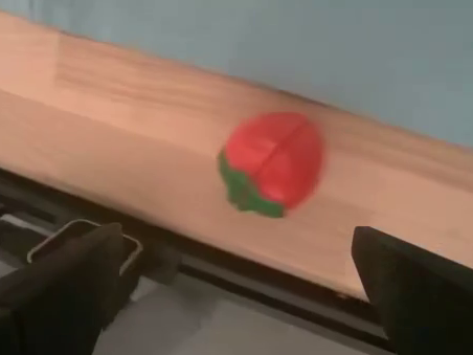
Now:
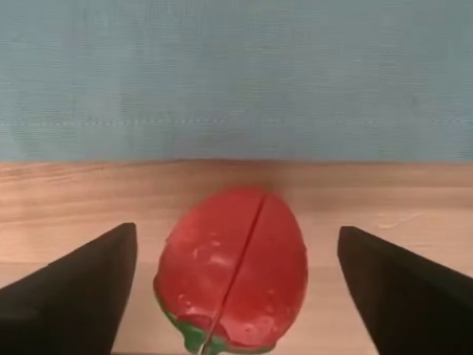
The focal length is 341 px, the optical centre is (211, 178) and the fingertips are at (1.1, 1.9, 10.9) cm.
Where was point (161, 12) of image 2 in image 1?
out of view
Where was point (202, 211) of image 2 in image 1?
[263, 119]
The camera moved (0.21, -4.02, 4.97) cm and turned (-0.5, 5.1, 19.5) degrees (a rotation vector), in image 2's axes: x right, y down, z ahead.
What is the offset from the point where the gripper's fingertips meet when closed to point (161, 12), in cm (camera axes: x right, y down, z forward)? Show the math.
In image 1: out of view, so can't triangulate
Depth by eye ≈ 9.4 cm
Right of the camera = (x - centre x) * depth / focal length = (161 - 211) * 9.4 / 341 = -1.4 cm
Down from the camera = (y - centre y) * depth / focal length = (12 - 178) * 9.4 / 341 = -4.6 cm
From the fingertips = (right, down, depth) - fingertips = (-1.4, -4.6, 9.4) - (1.1, 1.9, 10.9) = (-2.5, -6.5, -1.5) cm
Between the fingers? no
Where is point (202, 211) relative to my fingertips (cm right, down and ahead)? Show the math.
In image 1: (263, 119)
Lens distortion: small
Without the rotation = (263, 119) rotated by (0.5, -5.1, -19.5) degrees = (210, 108)
Shift in y = 108 - 211 = -103 px
Pixels from centre = 108 - 178 = -70 px
Depth = (focal length * move down - pixels from centre * move ahead) / shift = (341 * (-4.02) - (-70) * 4.97) / (-103) = (-1370.82 - (-347.9)) / (-103) = -1022.92 / (-103) = 9.9 cm
Right of the camera = (x - centre x) * depth / focal length = (202 - 211) * 9.9 / 341 = -0.3 cm
Down from the camera = (y - centre y) * depth / focal length = (211 - 178) * 9.9 / 341 = 1.0 cm
From the fingertips = (right, down, depth) - fingertips = (-0.3, 1.0, 9.9) - (1.1, 1.9, 10.9) = (-1.4, -0.9, -1.0) cm
Between the fingers? maybe
